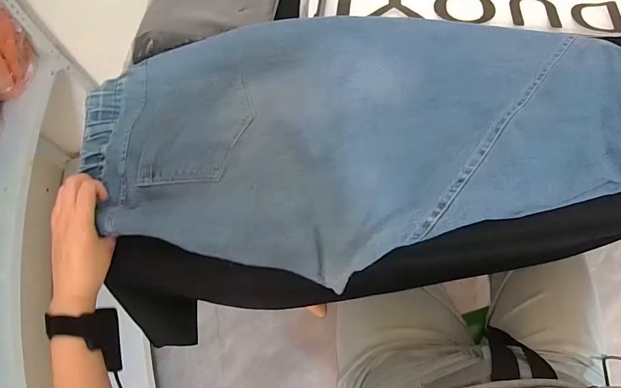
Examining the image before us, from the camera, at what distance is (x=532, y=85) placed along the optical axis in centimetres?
37.5

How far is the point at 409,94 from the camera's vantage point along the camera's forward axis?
39.5 centimetres

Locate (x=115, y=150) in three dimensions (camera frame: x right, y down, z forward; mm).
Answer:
(-230, -47, 446)

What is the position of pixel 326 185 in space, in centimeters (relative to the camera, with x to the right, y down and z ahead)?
(1.4, -0.8, 37.9)

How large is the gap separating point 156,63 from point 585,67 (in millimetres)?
504

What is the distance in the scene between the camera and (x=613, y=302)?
3.020 ft

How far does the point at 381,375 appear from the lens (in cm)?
51.1

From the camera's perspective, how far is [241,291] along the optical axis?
558 millimetres

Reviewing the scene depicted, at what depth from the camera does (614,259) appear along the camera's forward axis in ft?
3.14

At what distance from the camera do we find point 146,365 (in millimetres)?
1028

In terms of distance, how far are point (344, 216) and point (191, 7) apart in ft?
1.15

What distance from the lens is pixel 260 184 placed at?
39.9cm

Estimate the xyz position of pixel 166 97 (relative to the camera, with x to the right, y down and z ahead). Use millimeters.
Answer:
(-178, -109, 472)

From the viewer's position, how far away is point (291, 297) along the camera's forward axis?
0.53 m
